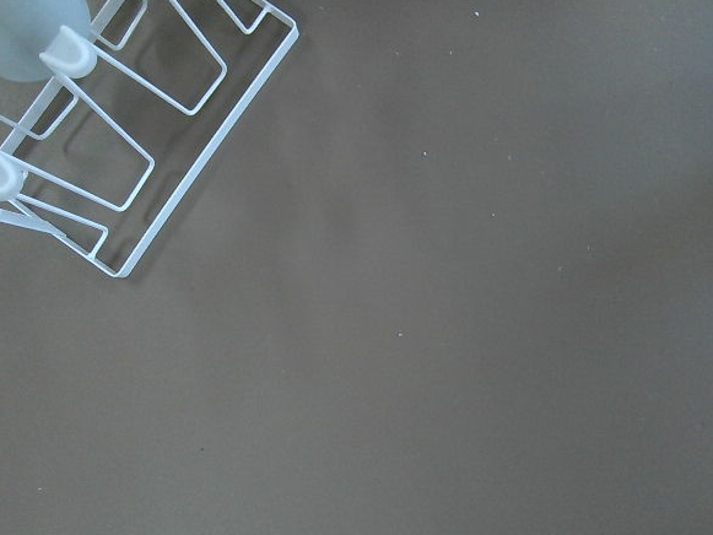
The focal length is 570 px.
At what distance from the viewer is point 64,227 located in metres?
0.426

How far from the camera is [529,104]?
41.6 centimetres

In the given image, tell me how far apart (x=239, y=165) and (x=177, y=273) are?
92 mm

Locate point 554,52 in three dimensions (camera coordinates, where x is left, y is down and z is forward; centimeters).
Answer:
(-14.4, -15.7, 41.8)

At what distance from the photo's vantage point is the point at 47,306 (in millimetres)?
421

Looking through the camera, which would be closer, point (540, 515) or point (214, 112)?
point (540, 515)

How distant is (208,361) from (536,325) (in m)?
0.237

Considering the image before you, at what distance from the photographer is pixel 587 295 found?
1.325 feet

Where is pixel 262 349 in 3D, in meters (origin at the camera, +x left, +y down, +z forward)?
(0.068, 0.059, 0.412)

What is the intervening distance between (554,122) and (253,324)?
0.859 feet

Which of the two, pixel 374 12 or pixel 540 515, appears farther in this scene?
pixel 374 12

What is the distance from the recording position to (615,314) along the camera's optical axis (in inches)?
15.83

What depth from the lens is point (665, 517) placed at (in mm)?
391

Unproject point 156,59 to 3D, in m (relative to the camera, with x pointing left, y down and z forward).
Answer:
(0.151, -0.157, 0.431)

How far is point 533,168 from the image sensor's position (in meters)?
0.412

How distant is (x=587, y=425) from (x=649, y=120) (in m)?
0.221

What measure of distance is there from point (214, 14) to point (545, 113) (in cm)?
25.7

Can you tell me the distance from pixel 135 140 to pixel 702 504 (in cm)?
48.0

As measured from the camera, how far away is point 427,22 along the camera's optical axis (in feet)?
1.390

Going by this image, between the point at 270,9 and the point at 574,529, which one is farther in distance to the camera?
the point at 270,9

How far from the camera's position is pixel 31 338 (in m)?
0.420
